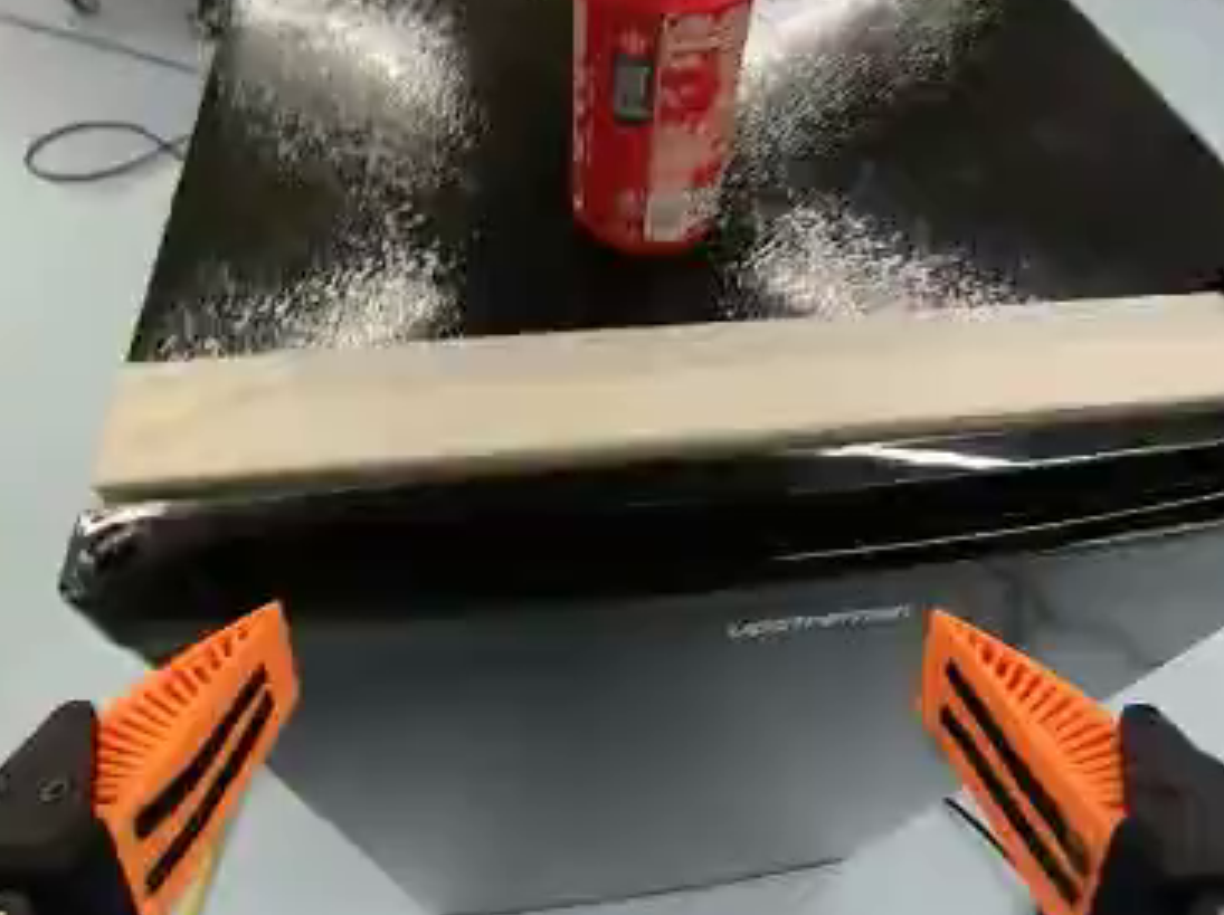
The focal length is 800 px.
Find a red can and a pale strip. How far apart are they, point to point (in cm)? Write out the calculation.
Red can: pixel (665, 98), depth ≈ 25.8 cm
Pale strip: pixel (709, 393), depth ≈ 27.6 cm
Offset in the image plane ≈ 9.5 cm
Depth offset = 27.6 - 25.8 = 1.8 cm
Distance = √(offset in the image plane² + depth offset²) = √(9.5² + 1.8²) = 9.7 cm
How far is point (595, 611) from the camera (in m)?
0.263
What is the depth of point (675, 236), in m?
0.307
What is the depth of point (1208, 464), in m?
0.279
